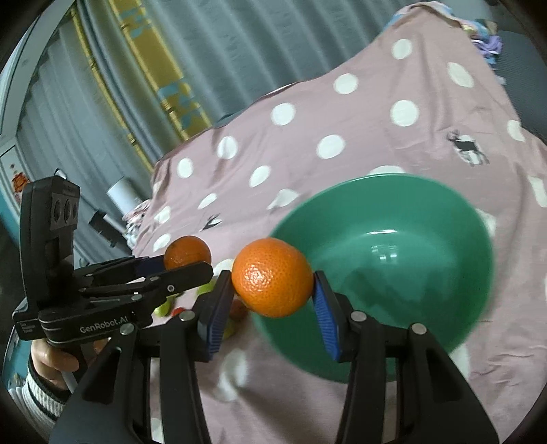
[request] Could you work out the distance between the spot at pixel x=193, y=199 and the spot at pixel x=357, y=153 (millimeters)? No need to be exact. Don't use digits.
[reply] five hundred thirty-five millimetres
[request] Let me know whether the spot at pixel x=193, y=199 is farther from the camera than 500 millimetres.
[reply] yes
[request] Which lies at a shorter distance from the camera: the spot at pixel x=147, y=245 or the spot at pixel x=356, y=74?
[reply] the spot at pixel x=356, y=74
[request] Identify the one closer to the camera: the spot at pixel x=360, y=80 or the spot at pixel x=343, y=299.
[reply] the spot at pixel x=343, y=299
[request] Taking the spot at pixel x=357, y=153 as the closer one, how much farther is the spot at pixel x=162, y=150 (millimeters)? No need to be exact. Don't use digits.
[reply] five hundred eighty-four millimetres
